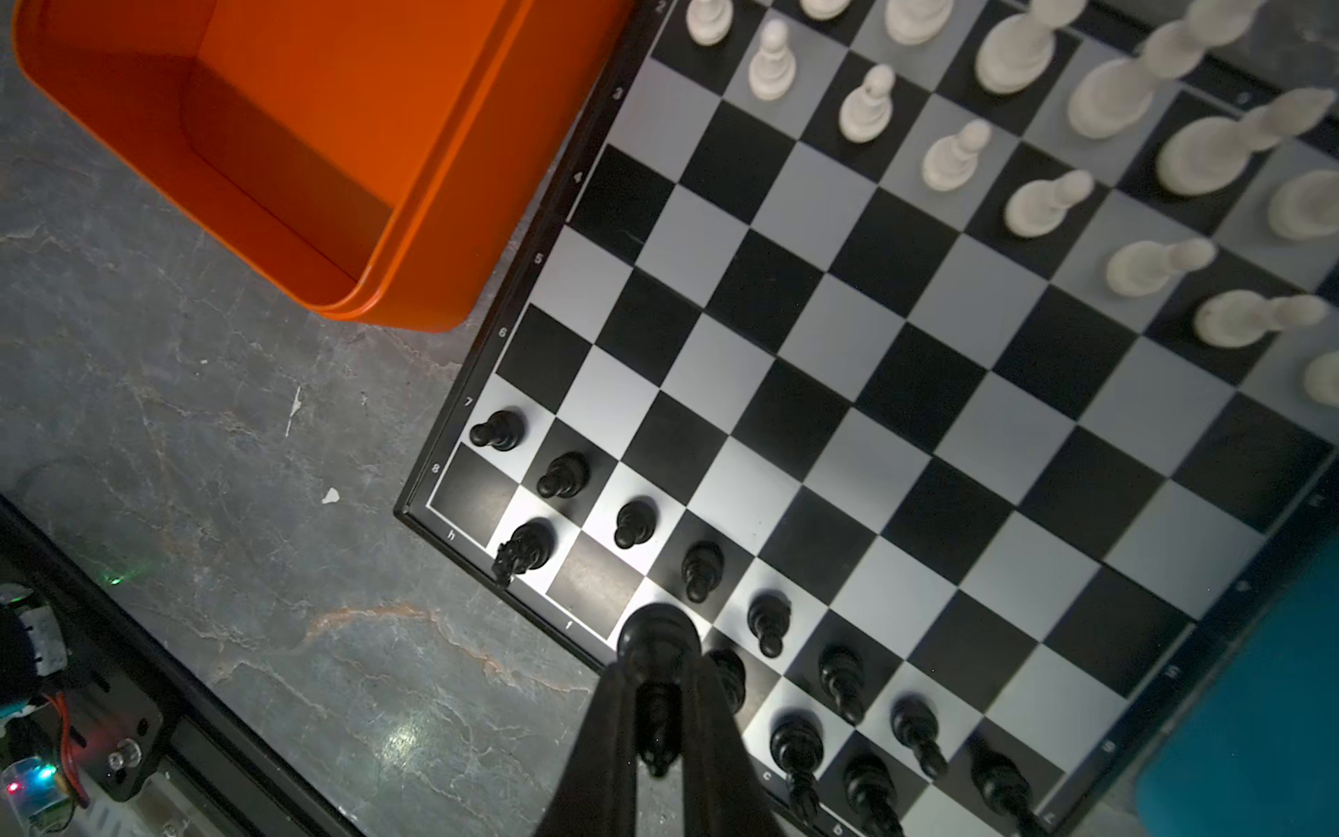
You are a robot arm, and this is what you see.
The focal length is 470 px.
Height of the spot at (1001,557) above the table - 1.7cm
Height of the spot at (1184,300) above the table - 1.8cm
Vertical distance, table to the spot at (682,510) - 1.7cm
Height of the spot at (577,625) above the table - 1.7cm
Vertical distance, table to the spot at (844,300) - 1.8cm
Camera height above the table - 19.6cm
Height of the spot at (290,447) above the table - 0.0cm
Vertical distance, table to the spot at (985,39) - 2.3cm
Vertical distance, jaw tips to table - 10.7cm
